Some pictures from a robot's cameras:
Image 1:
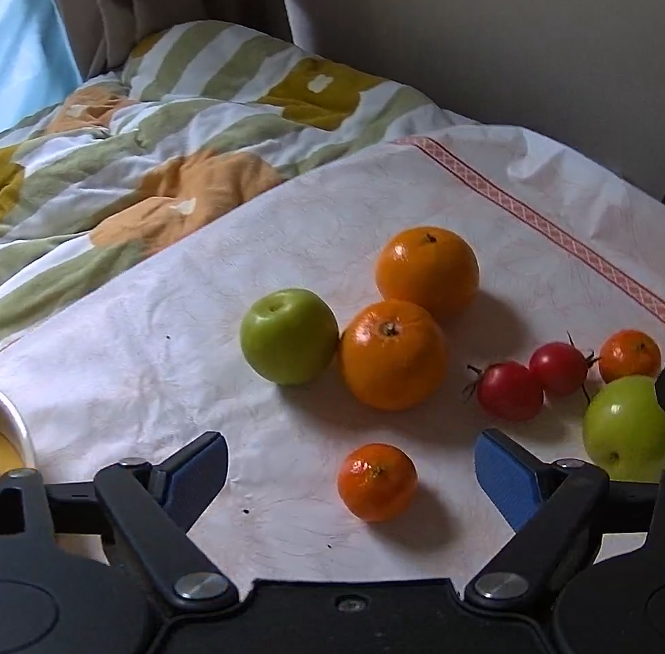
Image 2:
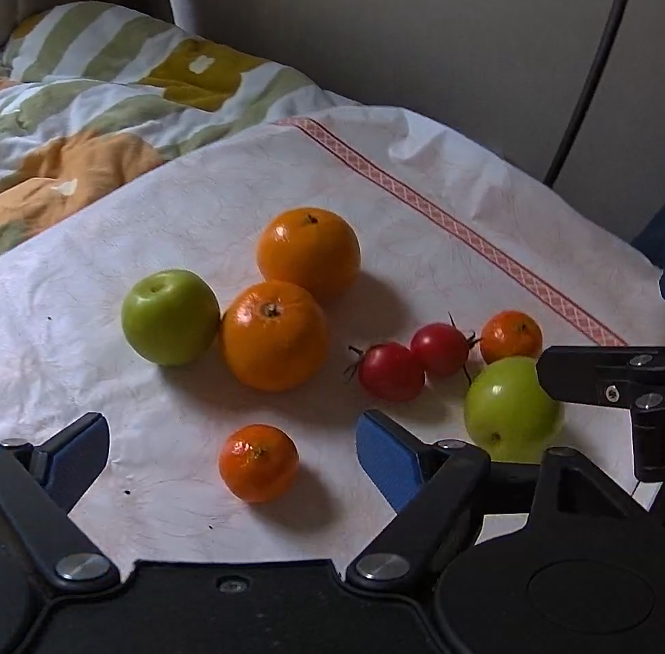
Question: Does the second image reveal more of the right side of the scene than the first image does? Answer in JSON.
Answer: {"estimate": "yes"}

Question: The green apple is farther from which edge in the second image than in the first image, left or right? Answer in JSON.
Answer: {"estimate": "right"}

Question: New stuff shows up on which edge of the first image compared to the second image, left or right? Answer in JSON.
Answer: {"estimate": "left"}

